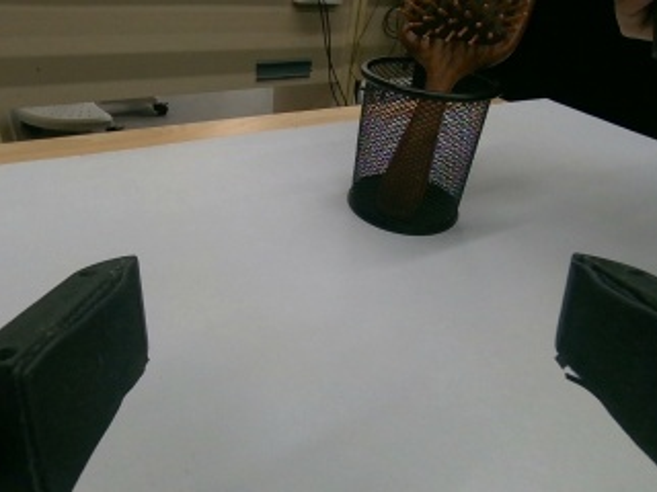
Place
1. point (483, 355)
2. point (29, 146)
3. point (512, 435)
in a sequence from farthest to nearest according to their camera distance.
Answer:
point (29, 146)
point (483, 355)
point (512, 435)

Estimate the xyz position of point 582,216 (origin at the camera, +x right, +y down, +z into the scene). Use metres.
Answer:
(0.199, -0.024, 0.361)

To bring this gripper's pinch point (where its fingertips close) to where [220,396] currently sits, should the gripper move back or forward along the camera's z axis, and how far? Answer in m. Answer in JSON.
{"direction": "forward", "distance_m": 0.076}

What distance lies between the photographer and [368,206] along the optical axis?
31.6 cm

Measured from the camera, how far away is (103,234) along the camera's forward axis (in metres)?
0.273

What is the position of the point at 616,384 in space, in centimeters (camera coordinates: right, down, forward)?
(5.0, 2.4, 8.0)

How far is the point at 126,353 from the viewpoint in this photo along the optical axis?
0.261 feet

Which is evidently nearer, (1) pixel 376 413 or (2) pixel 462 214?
(1) pixel 376 413

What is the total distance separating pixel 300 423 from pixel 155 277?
12.0 cm

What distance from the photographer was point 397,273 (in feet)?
0.901

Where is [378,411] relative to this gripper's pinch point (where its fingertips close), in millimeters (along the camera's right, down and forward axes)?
(19, 64, 80)

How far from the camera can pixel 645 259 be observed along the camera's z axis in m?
0.319

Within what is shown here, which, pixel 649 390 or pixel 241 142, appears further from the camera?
pixel 241 142

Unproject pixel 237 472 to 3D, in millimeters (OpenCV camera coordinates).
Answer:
(-34, 85, 164)

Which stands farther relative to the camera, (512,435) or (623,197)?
(623,197)

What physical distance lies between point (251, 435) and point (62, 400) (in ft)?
0.418

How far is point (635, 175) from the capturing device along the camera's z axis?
1.445ft

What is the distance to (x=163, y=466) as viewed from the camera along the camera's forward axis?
162mm

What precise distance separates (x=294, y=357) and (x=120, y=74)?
4.383ft

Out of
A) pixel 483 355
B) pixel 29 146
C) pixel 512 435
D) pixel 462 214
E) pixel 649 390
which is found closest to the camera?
pixel 649 390

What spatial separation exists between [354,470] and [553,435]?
89mm

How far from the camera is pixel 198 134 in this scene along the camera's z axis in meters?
0.453

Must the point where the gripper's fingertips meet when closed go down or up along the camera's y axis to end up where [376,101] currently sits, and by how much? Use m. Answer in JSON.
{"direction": "up", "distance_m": 0.098}

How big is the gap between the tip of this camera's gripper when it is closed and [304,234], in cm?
18.6

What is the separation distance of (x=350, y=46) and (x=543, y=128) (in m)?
1.211

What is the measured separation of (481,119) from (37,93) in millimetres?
1317

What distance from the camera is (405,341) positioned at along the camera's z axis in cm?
23.0
